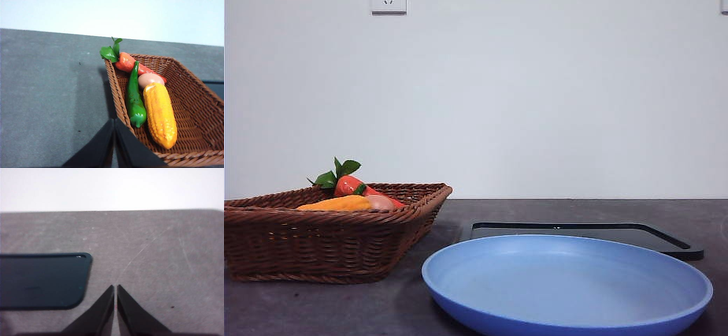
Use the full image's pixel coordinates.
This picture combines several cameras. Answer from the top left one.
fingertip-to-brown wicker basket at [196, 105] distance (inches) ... 10.1
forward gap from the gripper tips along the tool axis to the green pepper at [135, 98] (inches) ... 6.3
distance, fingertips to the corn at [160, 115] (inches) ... 5.6
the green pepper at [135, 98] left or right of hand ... right
